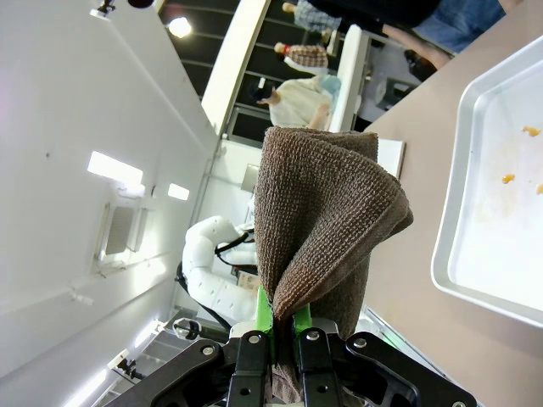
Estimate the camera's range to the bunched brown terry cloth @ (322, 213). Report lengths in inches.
4.7in
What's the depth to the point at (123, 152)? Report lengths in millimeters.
2758mm
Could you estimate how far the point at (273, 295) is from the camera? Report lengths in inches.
4.8in
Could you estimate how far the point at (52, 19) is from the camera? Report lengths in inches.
49.5in
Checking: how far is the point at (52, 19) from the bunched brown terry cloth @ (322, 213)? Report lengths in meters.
2.093m
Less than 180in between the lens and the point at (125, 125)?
yes
